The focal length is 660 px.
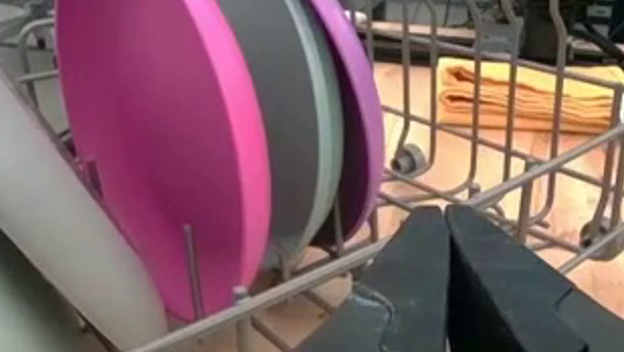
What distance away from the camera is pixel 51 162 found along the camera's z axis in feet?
0.626

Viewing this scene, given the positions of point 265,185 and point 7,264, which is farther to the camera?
point 265,185

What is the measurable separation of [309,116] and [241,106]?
0.156ft

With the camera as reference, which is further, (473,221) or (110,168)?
(110,168)

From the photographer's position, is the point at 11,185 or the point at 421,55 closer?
the point at 11,185

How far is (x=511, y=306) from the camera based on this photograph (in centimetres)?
7.1

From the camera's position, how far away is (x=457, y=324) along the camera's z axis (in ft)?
0.299

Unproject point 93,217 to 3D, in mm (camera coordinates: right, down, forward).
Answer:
(-63, 12, 201)

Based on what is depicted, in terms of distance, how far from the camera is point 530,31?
0.717 meters

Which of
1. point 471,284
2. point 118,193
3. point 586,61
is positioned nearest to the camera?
point 471,284

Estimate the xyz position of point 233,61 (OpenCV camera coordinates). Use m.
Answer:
(-0.029, -0.043, 0.248)

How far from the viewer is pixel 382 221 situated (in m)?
0.463

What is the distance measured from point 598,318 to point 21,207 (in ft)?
0.508

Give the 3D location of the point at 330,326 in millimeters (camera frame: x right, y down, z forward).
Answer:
(2, 15, 68)

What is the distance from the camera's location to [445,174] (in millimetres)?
520

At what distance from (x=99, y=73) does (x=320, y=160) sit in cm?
14.8

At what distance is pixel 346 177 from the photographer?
0.311 metres

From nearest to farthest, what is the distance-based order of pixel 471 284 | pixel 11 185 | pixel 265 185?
1. pixel 471 284
2. pixel 11 185
3. pixel 265 185

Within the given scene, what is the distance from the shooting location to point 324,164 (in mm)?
290

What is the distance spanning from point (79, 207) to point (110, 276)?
0.024m

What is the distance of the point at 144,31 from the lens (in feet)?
1.041

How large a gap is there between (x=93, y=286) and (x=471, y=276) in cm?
14.5

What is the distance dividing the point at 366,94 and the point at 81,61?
17.1 cm
